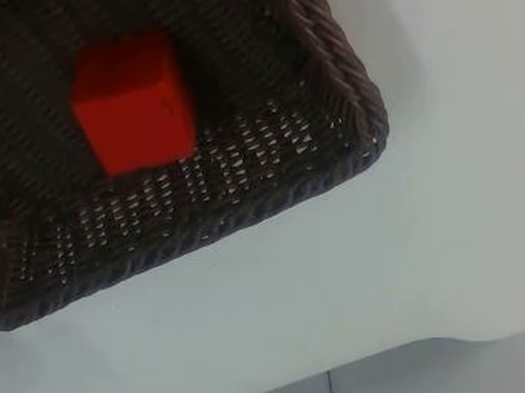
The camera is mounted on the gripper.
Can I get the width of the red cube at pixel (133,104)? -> 5.8 cm.
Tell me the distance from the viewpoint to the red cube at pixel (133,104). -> 46.9 cm.
